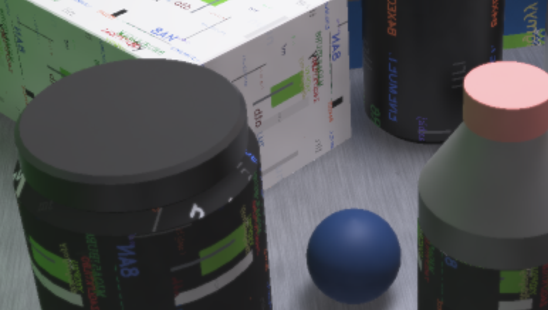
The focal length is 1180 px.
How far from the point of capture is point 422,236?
0.412m

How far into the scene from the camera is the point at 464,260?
39.5cm

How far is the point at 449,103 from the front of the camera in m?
0.575

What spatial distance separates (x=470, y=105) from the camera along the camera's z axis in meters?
0.382
